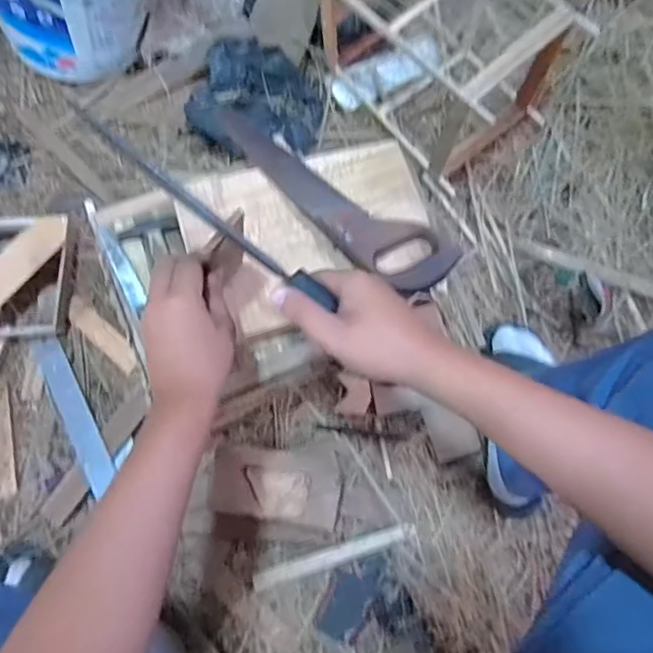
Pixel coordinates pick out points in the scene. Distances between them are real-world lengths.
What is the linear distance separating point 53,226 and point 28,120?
280mm

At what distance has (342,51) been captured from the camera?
39.32 inches

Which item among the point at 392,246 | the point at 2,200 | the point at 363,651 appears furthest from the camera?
the point at 2,200

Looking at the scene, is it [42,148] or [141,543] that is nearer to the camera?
[141,543]

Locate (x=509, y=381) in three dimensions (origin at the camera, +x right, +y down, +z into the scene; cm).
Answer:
(12.9, 3.6, 41.4)

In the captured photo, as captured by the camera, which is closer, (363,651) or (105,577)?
(105,577)

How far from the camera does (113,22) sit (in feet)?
2.873

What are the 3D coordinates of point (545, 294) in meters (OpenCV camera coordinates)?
(0.375, -0.060, 0.984)

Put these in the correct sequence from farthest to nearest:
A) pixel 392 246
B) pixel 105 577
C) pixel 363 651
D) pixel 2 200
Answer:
pixel 2 200 → pixel 363 651 → pixel 392 246 → pixel 105 577

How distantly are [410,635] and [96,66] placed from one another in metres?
1.036

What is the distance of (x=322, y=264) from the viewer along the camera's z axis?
650 mm

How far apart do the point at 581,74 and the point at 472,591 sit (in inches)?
33.31

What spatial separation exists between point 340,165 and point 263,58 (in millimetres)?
405

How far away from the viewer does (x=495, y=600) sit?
2.790 ft

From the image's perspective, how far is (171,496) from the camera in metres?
0.411

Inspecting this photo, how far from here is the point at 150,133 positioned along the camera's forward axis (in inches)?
38.08

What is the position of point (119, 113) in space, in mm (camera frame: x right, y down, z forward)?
(-378, -391, 973)

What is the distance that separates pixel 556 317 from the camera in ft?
3.174

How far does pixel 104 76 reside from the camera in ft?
3.254

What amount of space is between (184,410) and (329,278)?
0.154 meters

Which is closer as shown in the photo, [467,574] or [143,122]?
[467,574]

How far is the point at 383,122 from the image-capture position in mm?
951

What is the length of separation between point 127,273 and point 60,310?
271 mm
